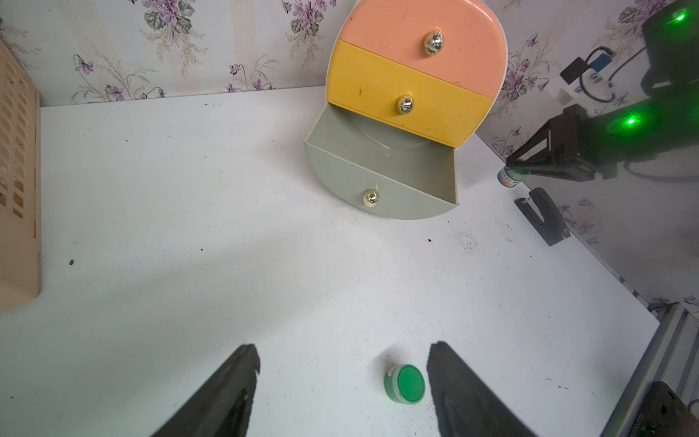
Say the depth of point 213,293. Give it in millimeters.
Maybe 283 millimeters.

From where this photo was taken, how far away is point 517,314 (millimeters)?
About 371 millimeters from the camera.

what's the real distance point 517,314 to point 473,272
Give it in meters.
~0.081 meters

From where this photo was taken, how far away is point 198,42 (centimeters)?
Point 198,42 sits about 40.6 centimeters away.

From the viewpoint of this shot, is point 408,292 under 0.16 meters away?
no

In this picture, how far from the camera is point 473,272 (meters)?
Roughly 0.392 meters.

